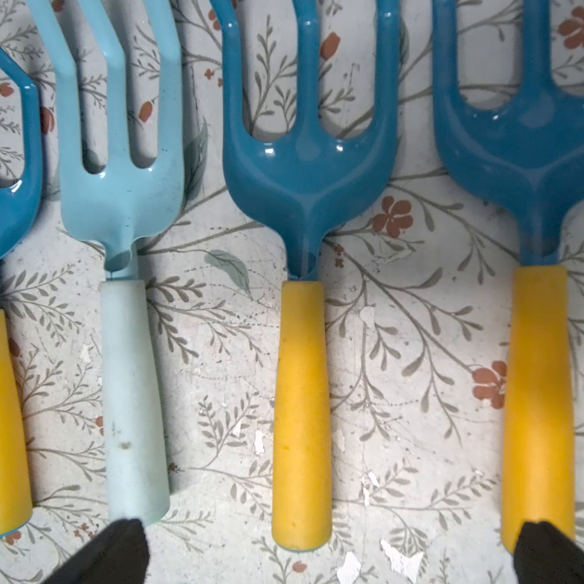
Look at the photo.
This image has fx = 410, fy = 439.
How far must I push the gripper forward so the fingertips line up with the hand rake @ (302,181)?
[A] 4 in
[B] 9 in
[C] 1 in
[D] 2 in
Answer:
A
Could you work out the full three-part move from my fingertips to the hand fork @ (534,154)?
[A] left by 3 in, down by 3 in, forward by 4 in
[B] right by 3 in, up by 3 in, forward by 4 in
[C] right by 3 in, down by 3 in, forward by 4 in
[D] left by 3 in, up by 3 in, forward by 4 in
Answer:
B
Looking at this frame, should the TCP go left to align with the hand rake @ (302,181)?
[A] No
[B] Yes
Answer:
B
